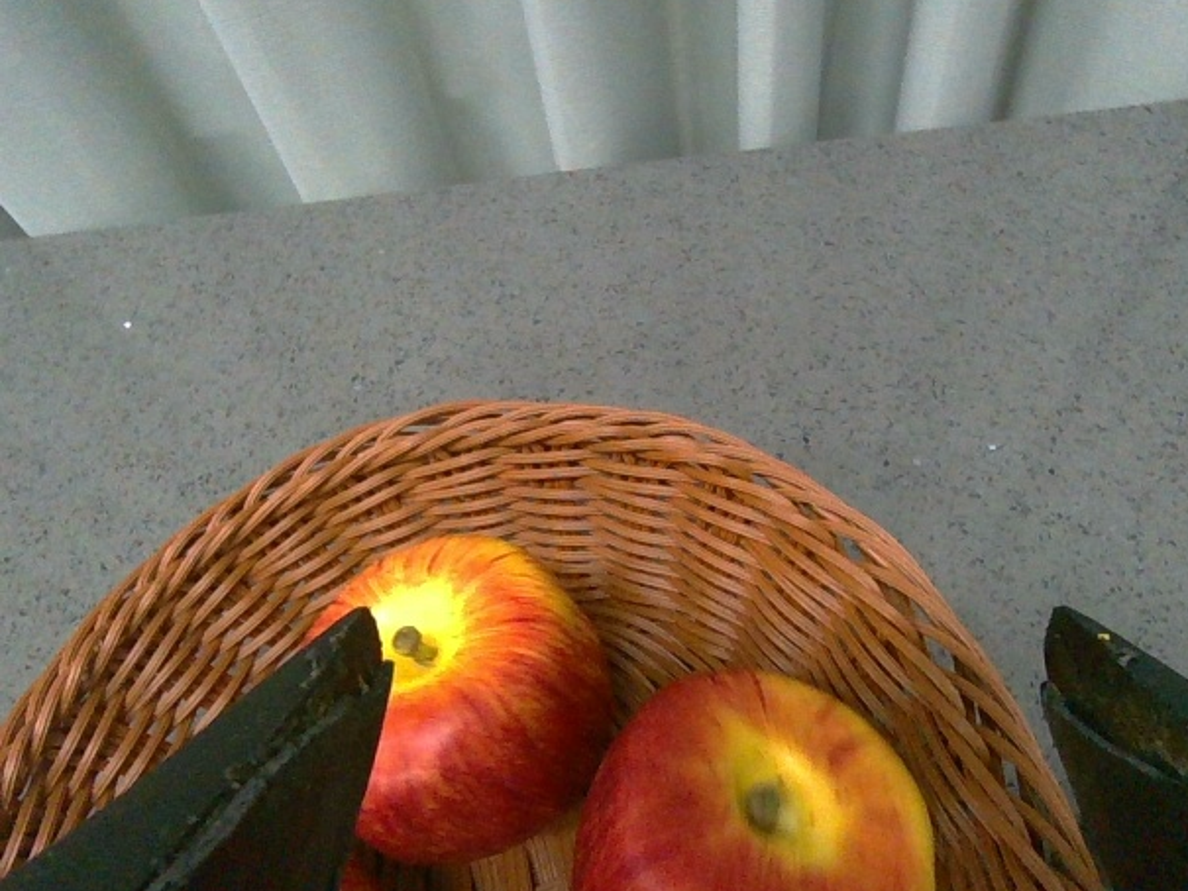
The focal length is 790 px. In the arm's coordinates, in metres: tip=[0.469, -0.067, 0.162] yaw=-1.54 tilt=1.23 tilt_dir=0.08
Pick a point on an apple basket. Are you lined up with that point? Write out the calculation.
Apple basket: at (703, 556)
Going straight down, the gripper lands at: (710, 787)
Error right in the picture ~ 0.001 m
Error up in the picture ~ 0.069 m
Picture right, in the arm's axes = (cos(yaw), sin(yaw)) = (cos(-1.54), sin(-1.54)) = (0.031, -1.000)
Picture up, in the arm's axes = (-sin(yaw), cos(yaw)) = (1.000, 0.031)
Move = error right * picture right + error up * picture up = 0.001 * (0.031, -1.000) + 0.069 * (1.000, 0.031) = (0.069, 0.001) m
Goal = tip + move = (0.469, -0.067) + (0.069, 0.001) = (0.538, -0.066) m
Length of the move = sqrt(0.069**2 + 0.001**2) = 0.069 m
Lined up (within 0.02 m)? 0.069 >= 0.02, so no
